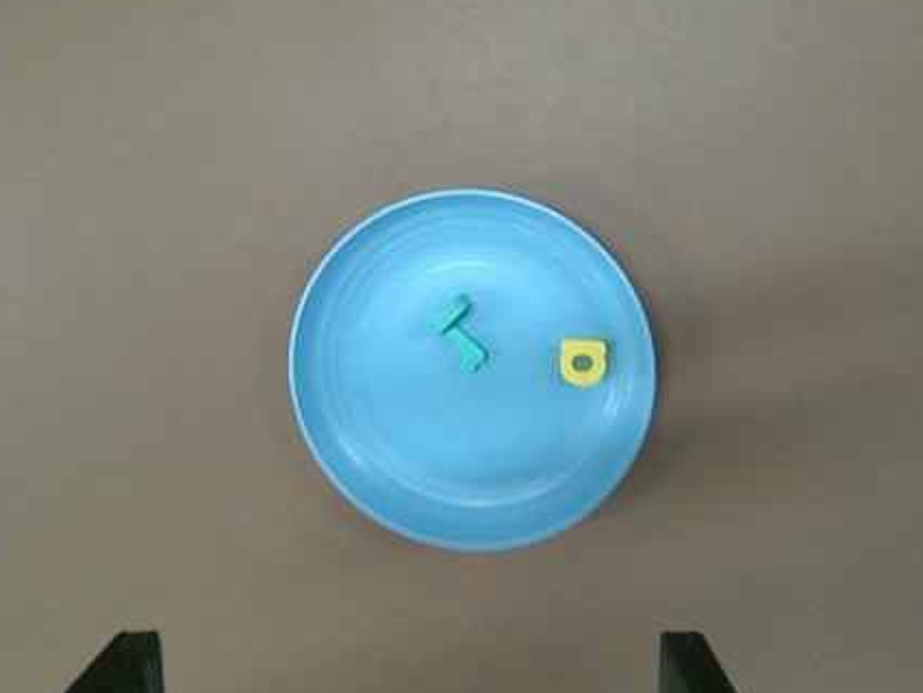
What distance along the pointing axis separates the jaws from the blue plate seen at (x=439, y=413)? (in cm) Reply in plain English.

The remaining forward travel before the fingers are even with the blue plate seen at (x=439, y=413) is 31.4 cm.

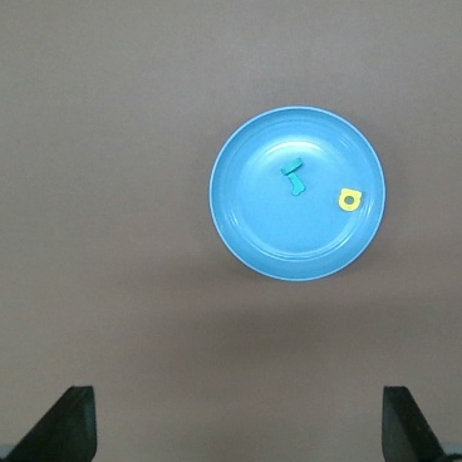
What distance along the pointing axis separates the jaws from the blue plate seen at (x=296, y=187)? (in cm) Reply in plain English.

The remaining forward travel before the fingers are even with the blue plate seen at (x=296, y=187) is 40.6 cm.

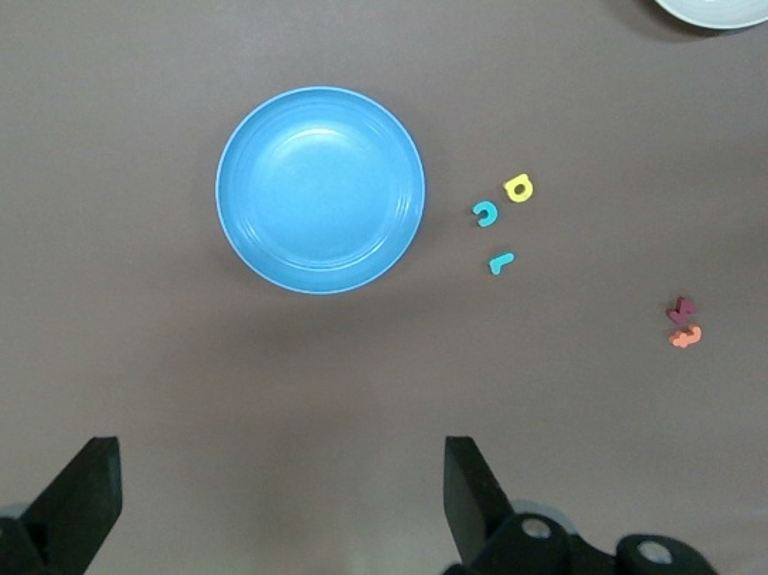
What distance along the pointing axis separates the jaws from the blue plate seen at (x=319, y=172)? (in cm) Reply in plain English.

The remaining forward travel before the fingers are even with the blue plate seen at (x=319, y=172) is 38.1 cm.

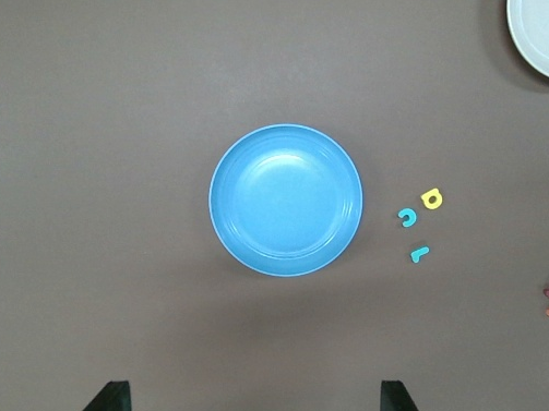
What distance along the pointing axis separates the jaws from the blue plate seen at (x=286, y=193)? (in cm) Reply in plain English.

The remaining forward travel before the fingers are even with the blue plate seen at (x=286, y=193) is 40.7 cm.

